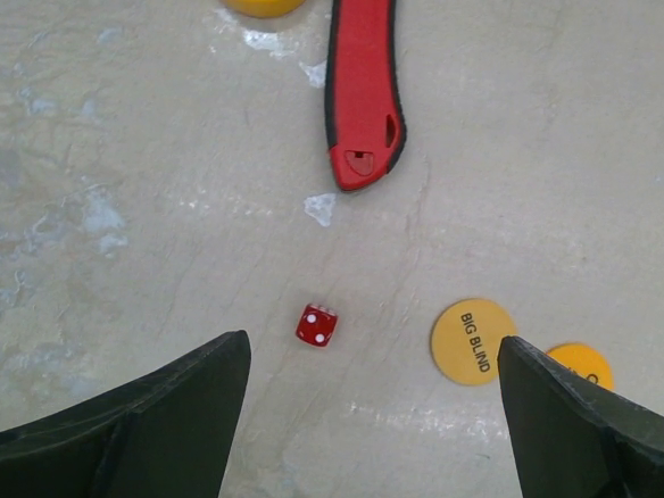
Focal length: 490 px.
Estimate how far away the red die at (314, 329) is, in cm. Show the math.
Actual size ≈ 1.9 cm
Endpoints: (309, 344), (324, 308)
Apparent size = √((324 - 309)² + (344 - 308)²) = 39 px
Depth = focal length × actual size / apparent size = 490 × 1.9 / 39 = 23.9 cm
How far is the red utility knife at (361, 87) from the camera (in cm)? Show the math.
Actual size ≈ 3.4 cm
Endpoints: (326, 90), (396, 86)
Apparent size = √((396 - 326)² + (90 - 86)²) = 70 px
Depth = focal length × actual size / apparent size = 490 × 3.4 / 70 = 23.8 cm
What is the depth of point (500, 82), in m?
0.266
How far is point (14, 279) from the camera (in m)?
0.243
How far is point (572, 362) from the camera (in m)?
0.277
